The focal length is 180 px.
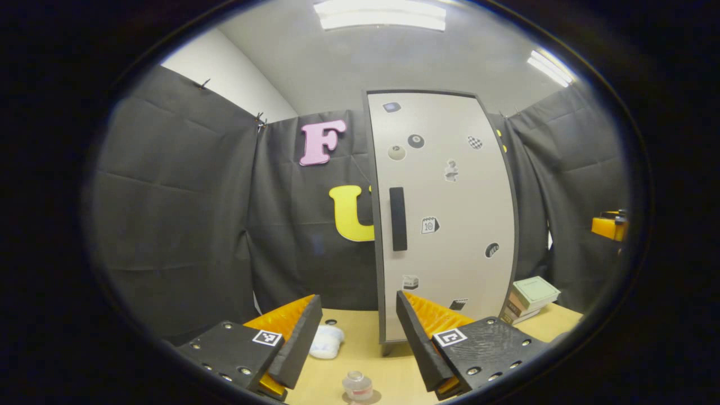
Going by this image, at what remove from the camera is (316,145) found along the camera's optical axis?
1.021 meters

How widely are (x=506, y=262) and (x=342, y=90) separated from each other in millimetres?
2812

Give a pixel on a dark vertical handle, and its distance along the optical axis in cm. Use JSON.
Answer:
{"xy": [397, 218], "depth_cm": 39.6}

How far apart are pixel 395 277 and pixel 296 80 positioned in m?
2.820

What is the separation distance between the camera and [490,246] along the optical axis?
0.364m

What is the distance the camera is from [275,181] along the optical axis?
0.978 metres

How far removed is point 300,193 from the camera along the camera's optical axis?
37.28 inches

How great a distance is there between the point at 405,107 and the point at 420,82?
2123 mm

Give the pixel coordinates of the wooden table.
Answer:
(360, 354)

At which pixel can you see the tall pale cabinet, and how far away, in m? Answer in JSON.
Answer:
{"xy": [450, 185], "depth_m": 0.402}

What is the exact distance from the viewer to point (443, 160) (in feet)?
1.351

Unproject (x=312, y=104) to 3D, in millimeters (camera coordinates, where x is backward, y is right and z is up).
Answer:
(-2423, -755, 1841)

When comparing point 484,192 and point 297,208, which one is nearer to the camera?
point 484,192

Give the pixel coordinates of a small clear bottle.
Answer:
[358, 387]

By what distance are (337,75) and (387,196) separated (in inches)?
96.22

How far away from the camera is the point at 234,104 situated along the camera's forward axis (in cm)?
82.4

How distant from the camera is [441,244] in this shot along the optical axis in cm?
38.8

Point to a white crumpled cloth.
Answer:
[326,341]

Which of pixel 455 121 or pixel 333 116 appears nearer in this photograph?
pixel 455 121

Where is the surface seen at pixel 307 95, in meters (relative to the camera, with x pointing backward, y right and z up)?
(-2.196, -0.784, 1.910)

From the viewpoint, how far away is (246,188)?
3.084 ft
